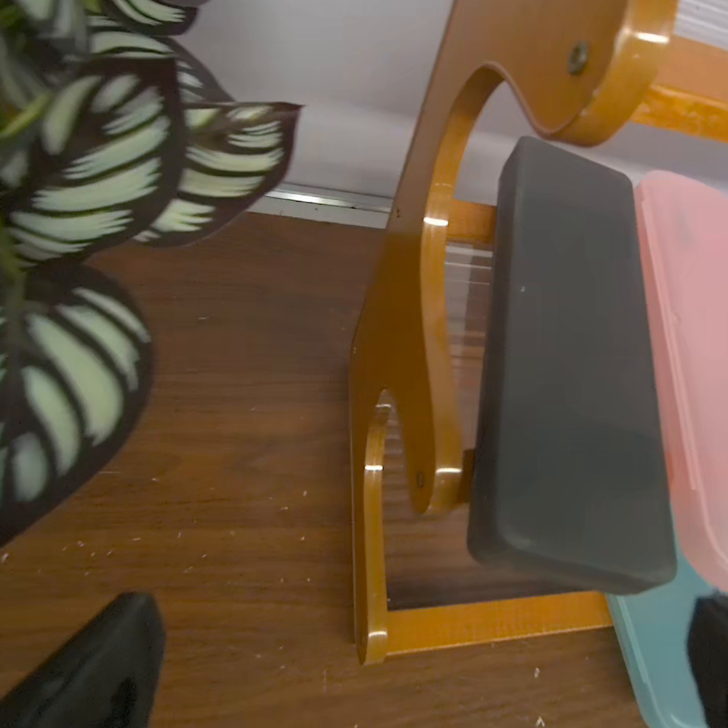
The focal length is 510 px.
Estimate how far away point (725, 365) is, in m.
0.236
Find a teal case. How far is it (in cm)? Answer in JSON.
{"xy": [649, 616], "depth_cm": 31.2}
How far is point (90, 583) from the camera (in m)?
0.272
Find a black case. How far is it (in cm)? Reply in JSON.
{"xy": [569, 493], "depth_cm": 18.2}
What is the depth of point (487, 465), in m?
0.181
